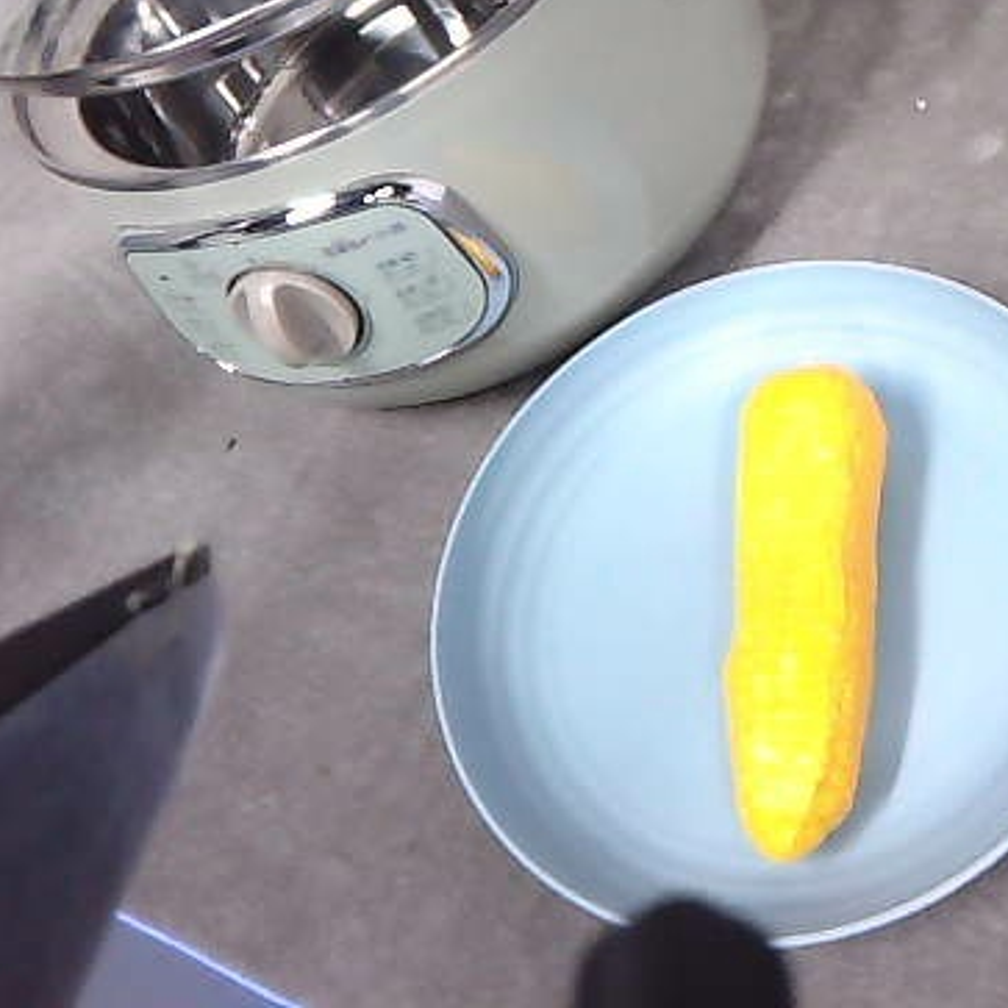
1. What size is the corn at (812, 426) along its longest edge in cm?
Somewhere around 12.8 cm.
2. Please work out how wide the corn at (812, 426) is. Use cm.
3.5 cm or so.
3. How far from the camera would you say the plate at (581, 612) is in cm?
37.4 cm or so.
